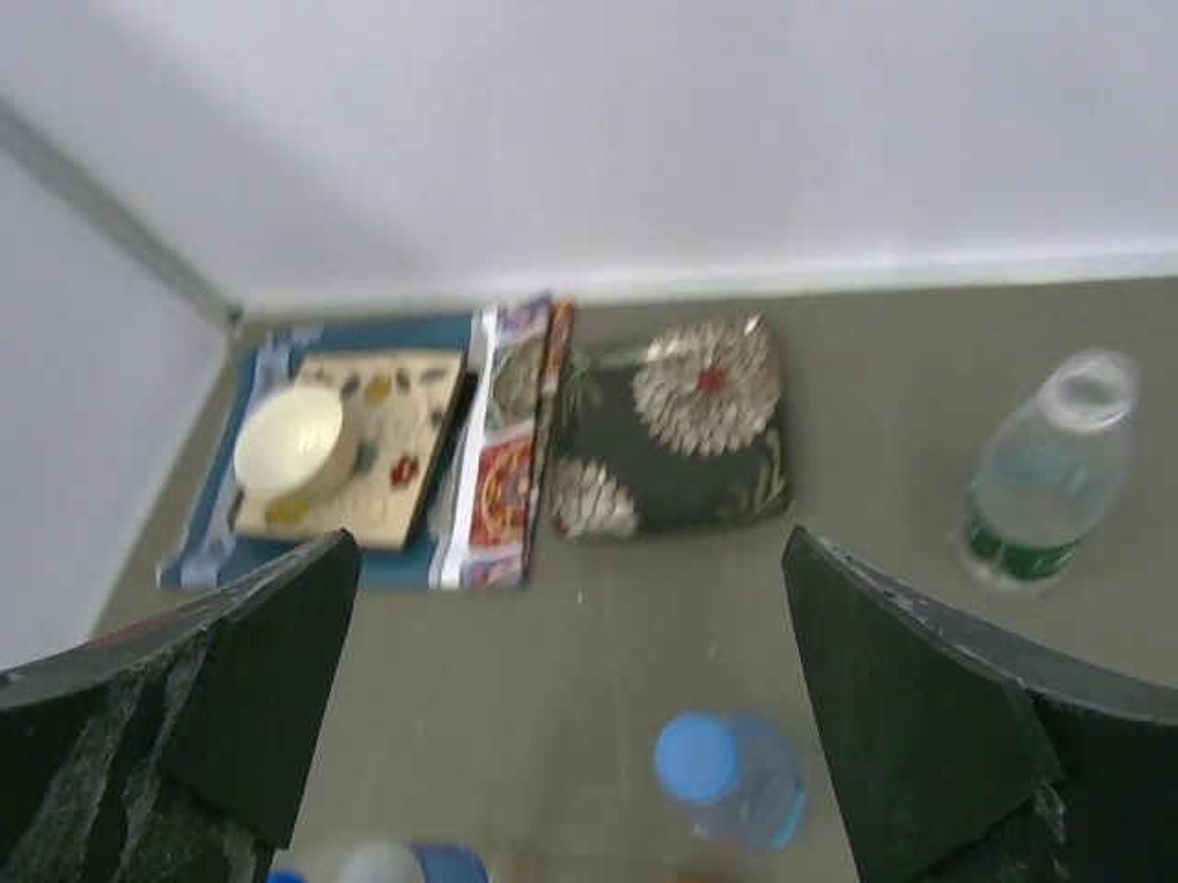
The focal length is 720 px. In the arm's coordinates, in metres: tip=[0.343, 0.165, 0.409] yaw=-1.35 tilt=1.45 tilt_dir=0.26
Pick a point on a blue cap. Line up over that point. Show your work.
Blue cap: at (696, 758)
Going straight down, the gripper lands at: (712, 720)
Error right in the image ≈ -0.008 m
Error up in the image ≈ -0.015 m
Image right, in the arm's axes = (cos(yaw), sin(yaw)) = (cos(-1.35), sin(-1.35)) = (0.219, -0.976)
Image up, in the arm's axes = (-sin(yaw), cos(yaw)) = (0.976, 0.219)
Move = error right * image right + error up * image up = -0.008 * (0.219, -0.976) + (-0.015) * (0.976, 0.219) = (-0.016, 0.005) m
New position = tip + move = (0.343, 0.165) + (-0.016, 0.005) = (0.327, 0.170) m
Distance to move = sqrt((-0.016)^2 + 0.005^2) = 0.017 m
Lined up to begin with (within 0.02 m)? 0.017 < 0.02, so yes
